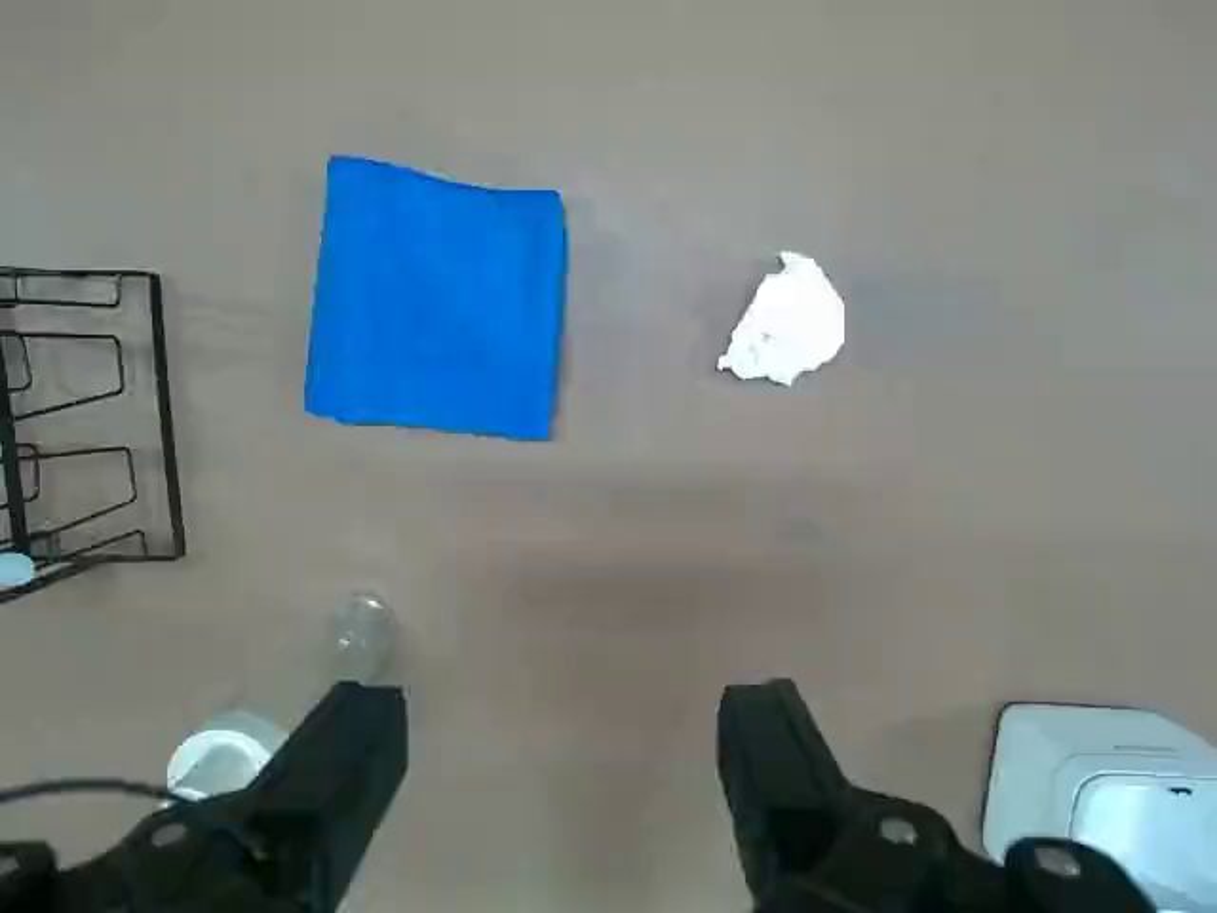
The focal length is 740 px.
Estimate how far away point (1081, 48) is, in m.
0.540
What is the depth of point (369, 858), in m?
0.645
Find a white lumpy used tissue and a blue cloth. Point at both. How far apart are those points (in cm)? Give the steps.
White lumpy used tissue: pixel (788, 333), depth ≈ 54.5 cm
Blue cloth: pixel (442, 274), depth ≈ 53.5 cm
Offset in the image plane ≈ 25.7 cm
Depth offset = 54.5 - 53.5 = 1.0 cm
Total distance = sqrt(offset in the image plane^2 + depth offset^2) = sqrt(25.7^2 + 1.0^2) = 25.7 cm
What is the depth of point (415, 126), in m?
0.550
